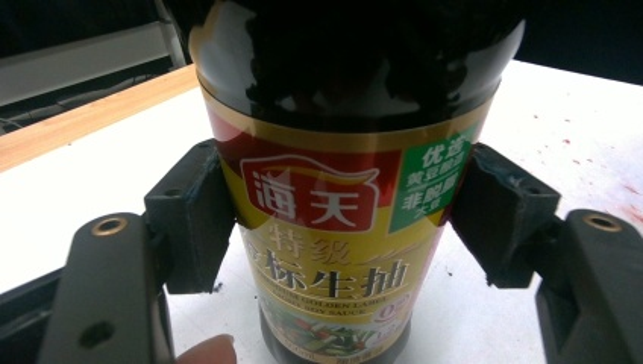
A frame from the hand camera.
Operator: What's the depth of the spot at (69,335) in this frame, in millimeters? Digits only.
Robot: 48
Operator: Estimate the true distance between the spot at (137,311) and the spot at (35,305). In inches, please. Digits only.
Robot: 1.2
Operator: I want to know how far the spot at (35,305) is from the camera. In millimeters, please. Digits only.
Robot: 64
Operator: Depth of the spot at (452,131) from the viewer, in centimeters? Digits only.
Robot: 7.1
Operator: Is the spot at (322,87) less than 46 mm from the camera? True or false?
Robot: False.
